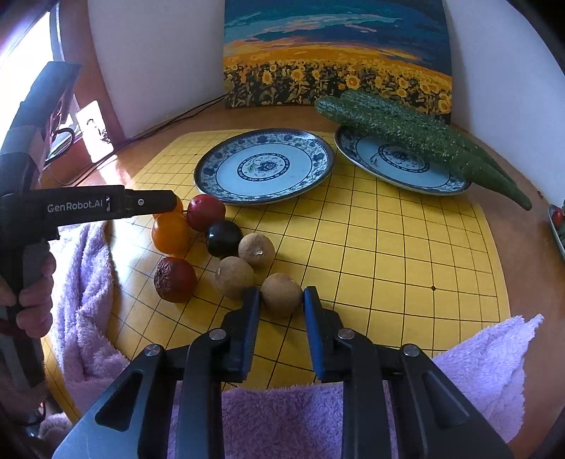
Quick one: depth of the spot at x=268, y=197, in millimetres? 174 millimetres
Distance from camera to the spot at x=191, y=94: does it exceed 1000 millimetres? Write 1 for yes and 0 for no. 0
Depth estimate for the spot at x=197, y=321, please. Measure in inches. 5.0 inches
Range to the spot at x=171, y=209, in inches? 6.2 inches
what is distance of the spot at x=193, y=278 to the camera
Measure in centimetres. 13.3 centimetres
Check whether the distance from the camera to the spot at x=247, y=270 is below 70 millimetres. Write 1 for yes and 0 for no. 0
